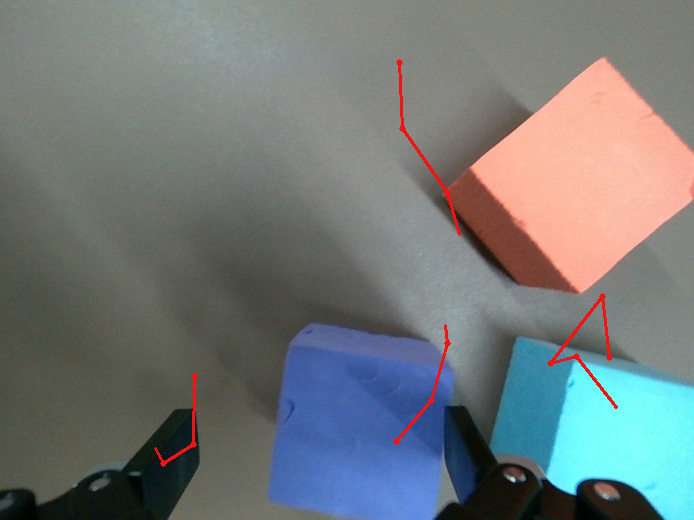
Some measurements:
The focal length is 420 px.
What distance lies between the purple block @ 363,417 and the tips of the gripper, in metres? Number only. 0.025
